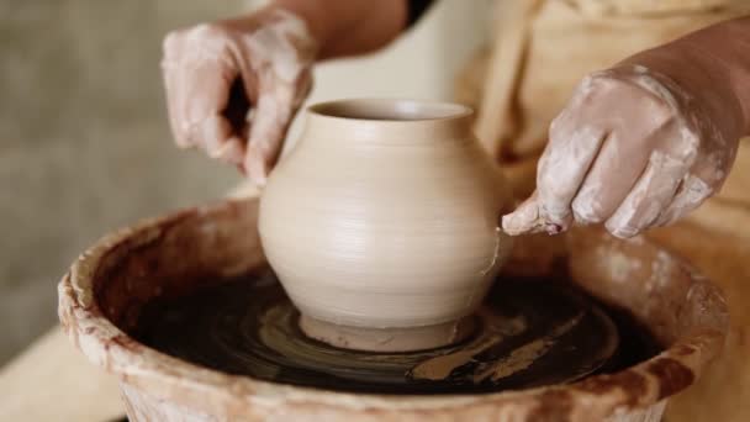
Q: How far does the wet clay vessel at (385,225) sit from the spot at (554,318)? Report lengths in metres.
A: 0.153m
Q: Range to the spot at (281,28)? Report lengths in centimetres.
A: 89.2cm
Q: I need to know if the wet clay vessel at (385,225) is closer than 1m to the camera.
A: yes
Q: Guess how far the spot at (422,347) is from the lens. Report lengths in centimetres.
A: 71.4cm
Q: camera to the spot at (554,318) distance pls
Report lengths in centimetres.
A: 77.0cm
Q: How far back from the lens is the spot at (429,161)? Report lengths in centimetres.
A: 70.1cm
